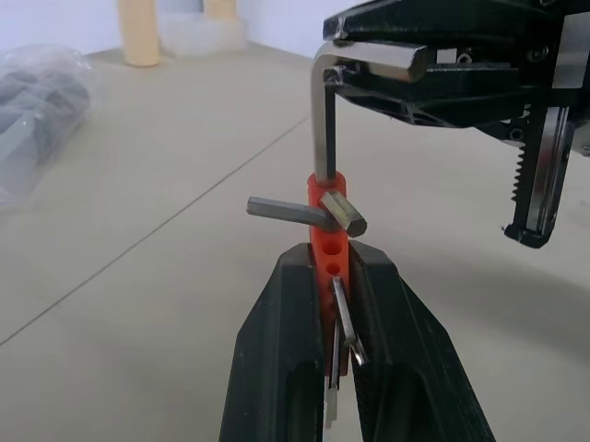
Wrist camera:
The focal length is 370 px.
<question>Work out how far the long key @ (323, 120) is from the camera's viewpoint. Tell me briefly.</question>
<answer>Maybe 81 mm.</answer>
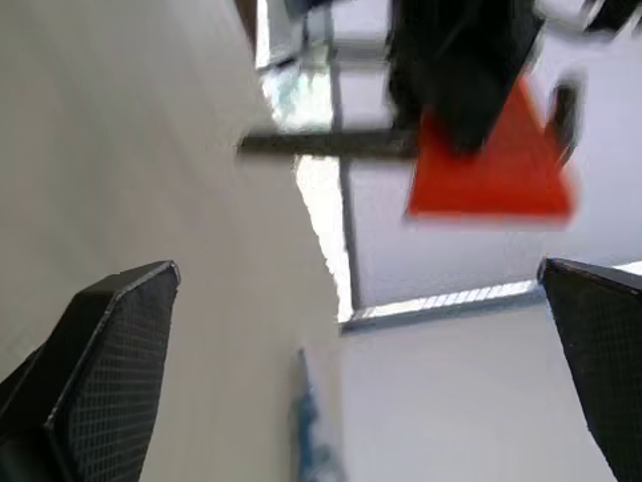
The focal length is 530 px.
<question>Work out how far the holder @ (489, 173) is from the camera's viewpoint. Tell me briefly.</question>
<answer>Maybe 127 mm.</answer>
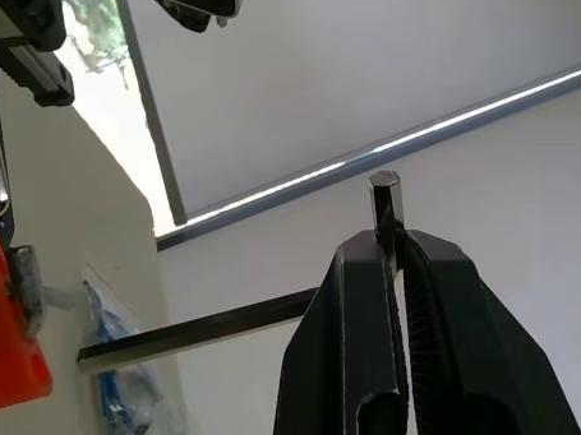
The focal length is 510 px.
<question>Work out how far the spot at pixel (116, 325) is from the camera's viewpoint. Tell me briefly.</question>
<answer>Maybe 471 mm.</answer>
